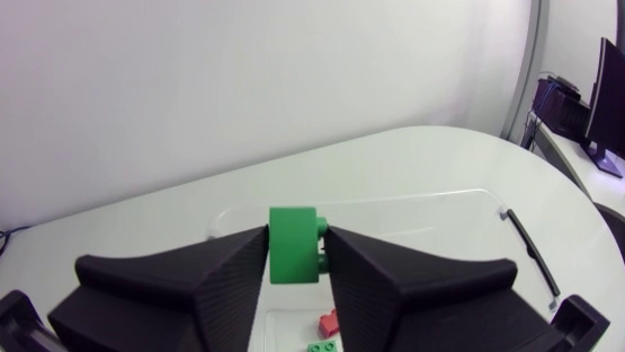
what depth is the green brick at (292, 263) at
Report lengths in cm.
About 9.7 cm
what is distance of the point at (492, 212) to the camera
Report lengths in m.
About 0.219 m
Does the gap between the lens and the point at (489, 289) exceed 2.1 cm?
Yes
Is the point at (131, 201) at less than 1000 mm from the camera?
Yes
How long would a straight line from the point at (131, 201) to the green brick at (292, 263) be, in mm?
About 506 mm
